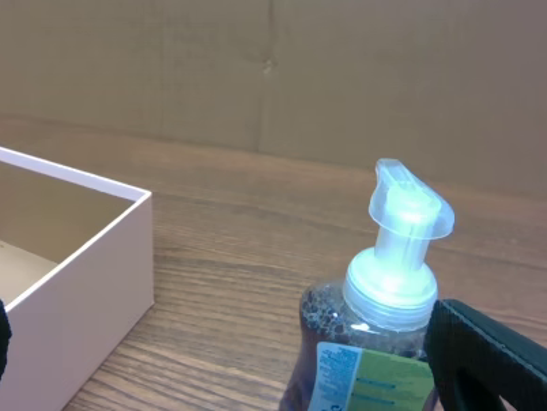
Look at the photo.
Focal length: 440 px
- TCP to the bottle @ (361, 370) along tool axis: 81 millimeters
- gripper line to the bottle @ (361, 370), vertical (wrist cam): 109 millimeters down
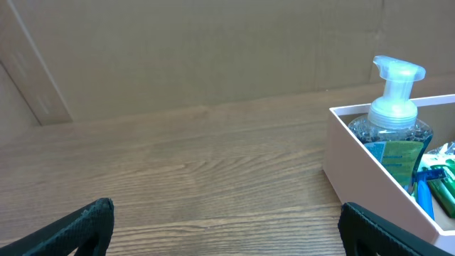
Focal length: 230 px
- TCP to the bottle @ (394, 134) along tool axis: 133 millimeters
